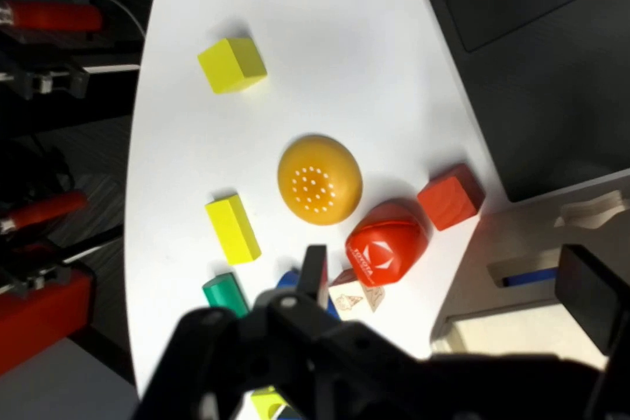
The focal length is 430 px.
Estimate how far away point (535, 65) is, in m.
0.229
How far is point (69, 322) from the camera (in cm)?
166.2
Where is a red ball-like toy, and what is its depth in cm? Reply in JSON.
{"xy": [387, 245], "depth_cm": 26.9}
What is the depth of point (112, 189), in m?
1.486
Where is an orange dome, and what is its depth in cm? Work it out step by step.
Pixel: (320, 180)
Endpoints: (287, 148), (352, 213)
Apparent size = sqrt((352 - 287)**2 + (213 - 148)**2) = 92 px
True size ~ 6.8 cm
Depth = focal length * true size / apparent size = 430 * 6.8 / 92 = 31.8 cm
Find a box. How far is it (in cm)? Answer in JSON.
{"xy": [521, 233], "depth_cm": 22.3}
